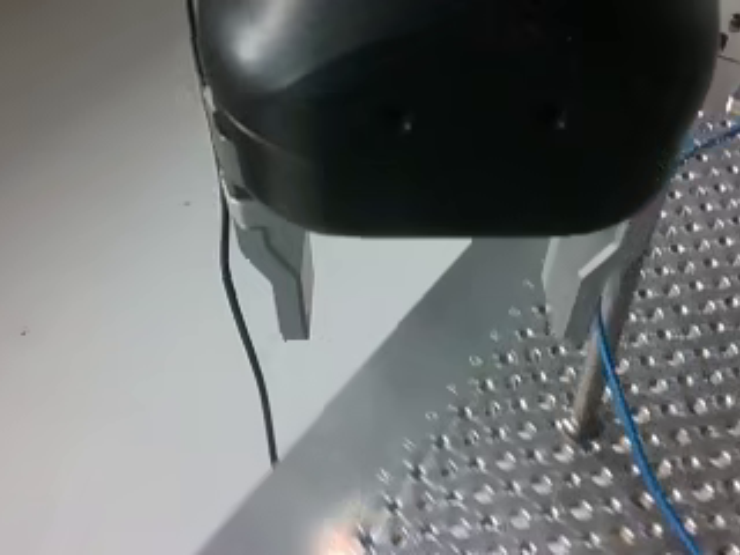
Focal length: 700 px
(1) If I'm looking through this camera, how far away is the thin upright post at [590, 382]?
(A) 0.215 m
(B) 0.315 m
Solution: (B) 0.315 m
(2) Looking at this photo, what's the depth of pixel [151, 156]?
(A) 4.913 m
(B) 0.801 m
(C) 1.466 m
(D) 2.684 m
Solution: (C) 1.466 m
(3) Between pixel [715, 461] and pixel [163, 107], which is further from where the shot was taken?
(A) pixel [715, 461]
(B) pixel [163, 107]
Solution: (B) pixel [163, 107]
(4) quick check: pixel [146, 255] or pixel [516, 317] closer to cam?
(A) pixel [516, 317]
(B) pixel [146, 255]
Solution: (A) pixel [516, 317]
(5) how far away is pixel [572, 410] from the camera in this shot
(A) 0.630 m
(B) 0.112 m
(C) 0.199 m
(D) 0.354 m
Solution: (D) 0.354 m
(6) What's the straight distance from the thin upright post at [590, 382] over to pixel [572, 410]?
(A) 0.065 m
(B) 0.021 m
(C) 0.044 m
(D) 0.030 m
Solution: (C) 0.044 m
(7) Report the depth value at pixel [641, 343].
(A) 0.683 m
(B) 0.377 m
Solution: (B) 0.377 m
